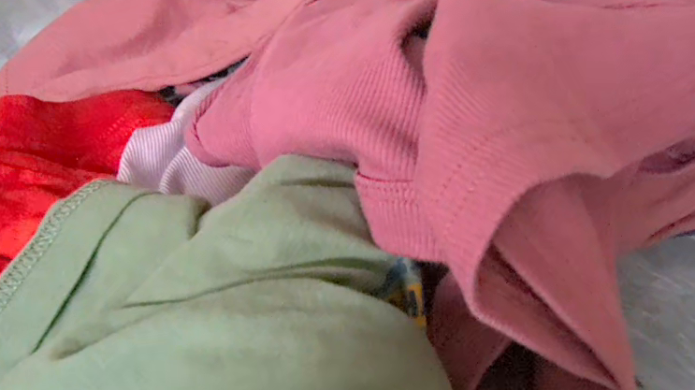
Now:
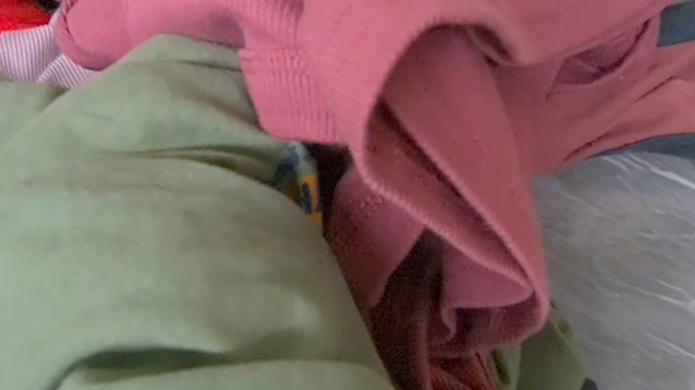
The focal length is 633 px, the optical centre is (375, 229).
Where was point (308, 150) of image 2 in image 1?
[414, 263]
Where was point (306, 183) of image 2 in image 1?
[412, 290]
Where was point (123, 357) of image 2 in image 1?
out of view
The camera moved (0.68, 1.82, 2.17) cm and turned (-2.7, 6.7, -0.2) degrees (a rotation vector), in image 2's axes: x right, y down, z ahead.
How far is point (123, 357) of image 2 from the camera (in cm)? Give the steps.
Match in image 1: out of view, so can't triangulate
Depth ≈ 10.6 cm
